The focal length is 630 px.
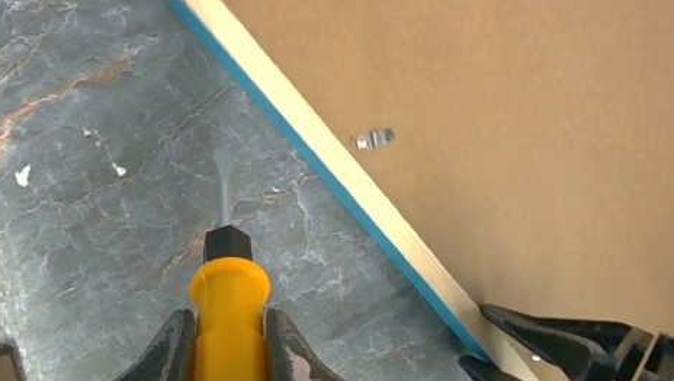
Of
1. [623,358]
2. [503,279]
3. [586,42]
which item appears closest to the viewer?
[623,358]

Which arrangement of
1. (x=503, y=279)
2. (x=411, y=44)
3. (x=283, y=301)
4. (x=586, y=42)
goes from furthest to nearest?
(x=586, y=42), (x=503, y=279), (x=411, y=44), (x=283, y=301)

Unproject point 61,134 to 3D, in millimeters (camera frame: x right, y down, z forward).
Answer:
(-138, -29, 302)

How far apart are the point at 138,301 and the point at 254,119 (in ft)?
0.382

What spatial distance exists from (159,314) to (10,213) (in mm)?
92

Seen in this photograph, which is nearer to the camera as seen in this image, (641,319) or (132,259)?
(132,259)

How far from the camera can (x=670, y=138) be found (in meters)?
0.458

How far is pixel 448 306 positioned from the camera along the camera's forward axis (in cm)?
38.2

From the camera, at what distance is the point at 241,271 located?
0.145 meters

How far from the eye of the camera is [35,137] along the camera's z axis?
0.296 metres

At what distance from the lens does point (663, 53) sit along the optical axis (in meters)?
0.455

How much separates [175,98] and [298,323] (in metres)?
0.142

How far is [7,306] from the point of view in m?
0.289

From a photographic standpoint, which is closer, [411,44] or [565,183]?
[411,44]

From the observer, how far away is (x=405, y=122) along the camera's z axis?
14.71 inches

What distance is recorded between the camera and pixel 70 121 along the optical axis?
304mm

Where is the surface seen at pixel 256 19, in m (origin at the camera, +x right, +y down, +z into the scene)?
(-0.043, -0.088, 0.333)

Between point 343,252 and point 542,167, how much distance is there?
139mm

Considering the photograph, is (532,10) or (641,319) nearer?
(532,10)

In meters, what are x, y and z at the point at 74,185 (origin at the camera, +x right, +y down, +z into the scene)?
(-0.133, -0.003, 0.304)

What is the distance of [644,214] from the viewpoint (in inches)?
17.64

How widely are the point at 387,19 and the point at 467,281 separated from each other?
15.9cm

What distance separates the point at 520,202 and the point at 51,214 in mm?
275
